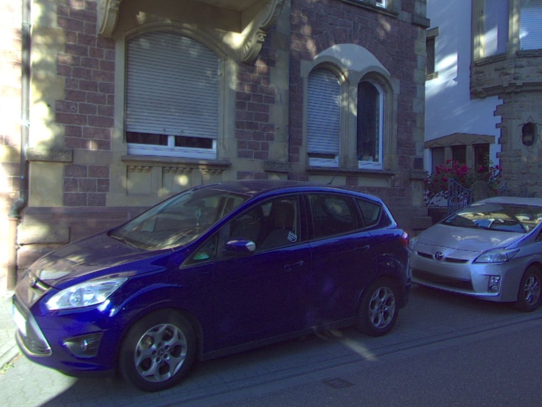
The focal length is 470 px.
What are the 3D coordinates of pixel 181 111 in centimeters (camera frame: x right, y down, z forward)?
(-149, -145, 762)

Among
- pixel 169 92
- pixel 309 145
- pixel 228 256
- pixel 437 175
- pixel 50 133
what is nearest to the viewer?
pixel 228 256

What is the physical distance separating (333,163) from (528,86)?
27.1ft

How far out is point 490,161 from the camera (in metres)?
15.4

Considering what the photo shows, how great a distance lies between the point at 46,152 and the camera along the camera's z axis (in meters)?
6.19

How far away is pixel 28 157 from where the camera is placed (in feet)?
19.9

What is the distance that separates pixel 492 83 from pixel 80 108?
1295 cm

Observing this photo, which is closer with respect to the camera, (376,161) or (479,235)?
(479,235)

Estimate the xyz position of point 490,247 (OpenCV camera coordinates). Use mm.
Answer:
(2922, 560, 6633)

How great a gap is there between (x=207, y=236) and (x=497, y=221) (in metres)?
6.55

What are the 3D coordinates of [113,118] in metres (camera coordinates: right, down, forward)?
(-2.35, -1.21, 6.80)

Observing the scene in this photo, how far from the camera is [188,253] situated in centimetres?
383

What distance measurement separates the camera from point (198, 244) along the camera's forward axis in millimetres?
3850

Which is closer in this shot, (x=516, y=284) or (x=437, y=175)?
(x=516, y=284)

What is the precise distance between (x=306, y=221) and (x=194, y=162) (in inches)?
135

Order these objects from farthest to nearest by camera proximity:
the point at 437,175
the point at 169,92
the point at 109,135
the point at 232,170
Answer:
1. the point at 437,175
2. the point at 232,170
3. the point at 169,92
4. the point at 109,135

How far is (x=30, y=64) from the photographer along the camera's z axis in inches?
239

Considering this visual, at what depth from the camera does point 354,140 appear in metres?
11.7

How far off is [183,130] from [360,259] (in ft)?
13.0

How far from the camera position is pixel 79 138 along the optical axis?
21.4 feet

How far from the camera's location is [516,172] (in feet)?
49.0

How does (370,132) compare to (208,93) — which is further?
(370,132)

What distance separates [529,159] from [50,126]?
45.3 ft
